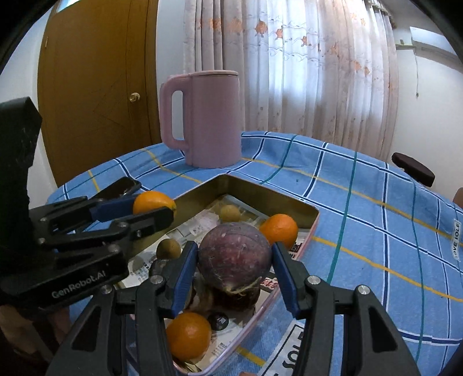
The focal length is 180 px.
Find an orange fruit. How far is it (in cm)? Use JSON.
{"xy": [280, 227], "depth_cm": 16.5}
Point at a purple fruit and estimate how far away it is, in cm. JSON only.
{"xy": [233, 253], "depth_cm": 9.8}
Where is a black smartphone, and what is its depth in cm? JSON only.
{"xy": [126, 186], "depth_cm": 30.7}
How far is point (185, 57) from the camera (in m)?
0.653
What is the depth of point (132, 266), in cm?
16.6
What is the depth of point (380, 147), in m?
1.489
